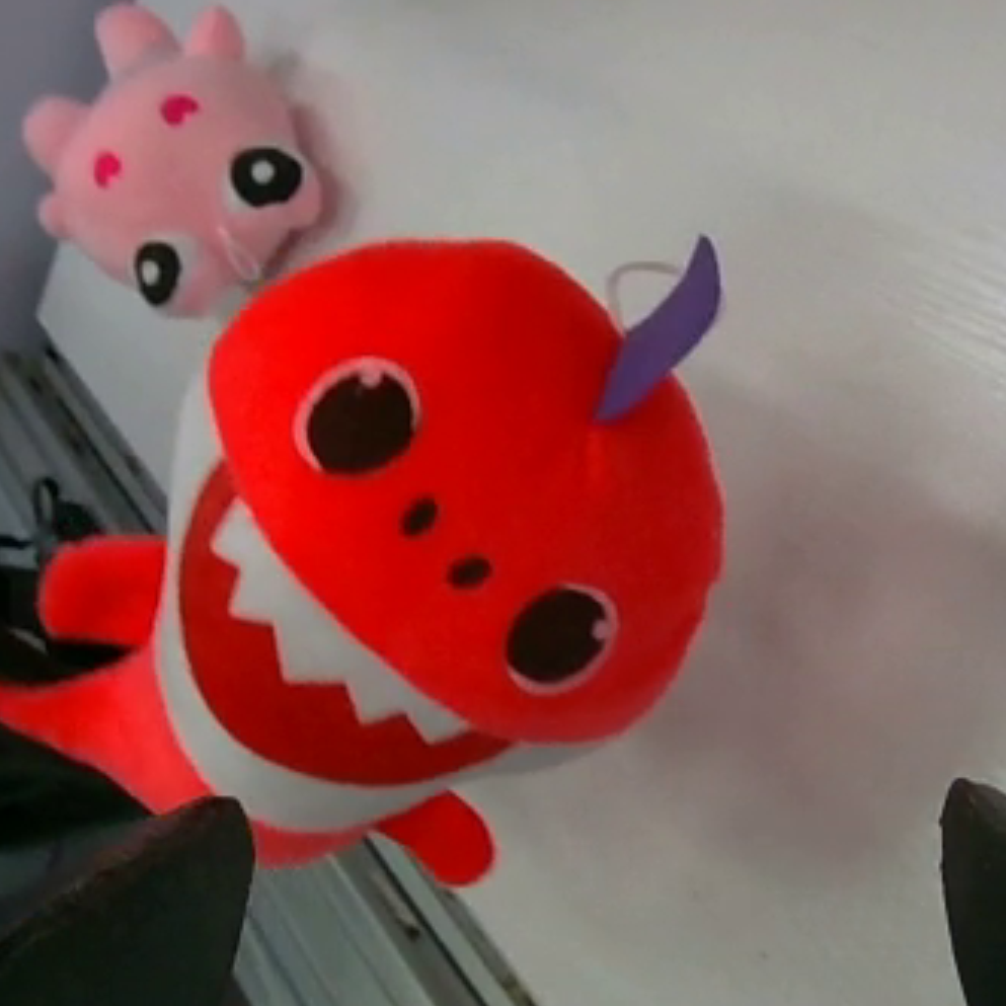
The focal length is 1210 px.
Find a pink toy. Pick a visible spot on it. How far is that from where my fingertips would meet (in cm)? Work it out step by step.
Where the fingertips would meet: at (593, 814), depth ≈ 14.9 cm
Pink toy: at (186, 180), depth ≈ 51.0 cm
Ahead = object depth − fingertip depth = 51.0 − 14.9 = 36.1 cm
Right of the fingertips ≈ -18.7 cm
Down from the fingertips ≈ -22.4 cm
Distance = √(ahead² + right² + down²) = √(36.1² + (-18.7)² + (-22.4)²) = 46.4 cm
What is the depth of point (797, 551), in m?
0.351
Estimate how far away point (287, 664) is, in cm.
22.5
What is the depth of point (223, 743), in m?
0.242
